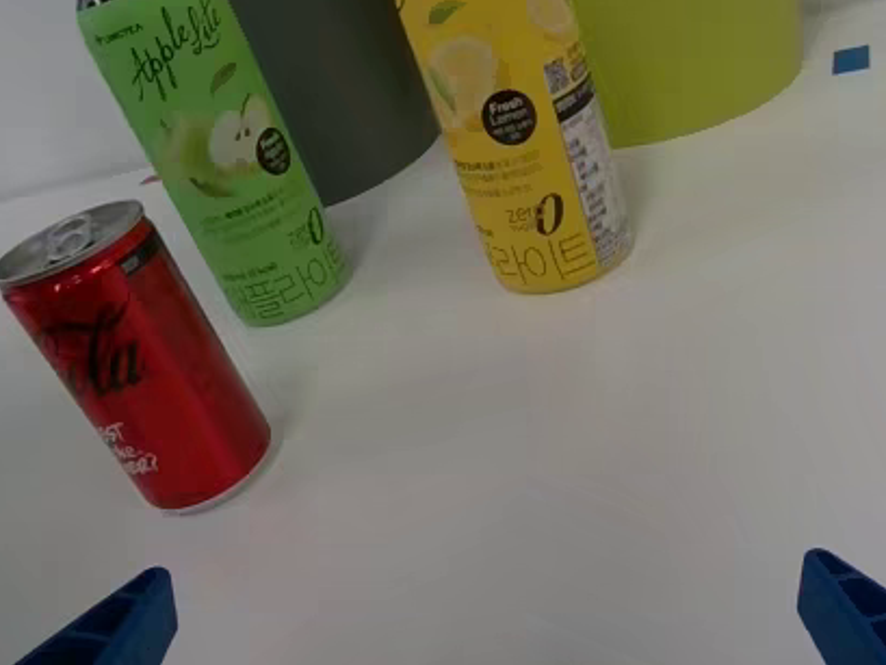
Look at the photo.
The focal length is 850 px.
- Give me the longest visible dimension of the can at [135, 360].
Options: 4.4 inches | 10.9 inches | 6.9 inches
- 4.4 inches
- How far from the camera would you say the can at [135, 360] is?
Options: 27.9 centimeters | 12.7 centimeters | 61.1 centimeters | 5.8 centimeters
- 27.9 centimeters
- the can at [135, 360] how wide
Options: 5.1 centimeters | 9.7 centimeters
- 5.1 centimeters
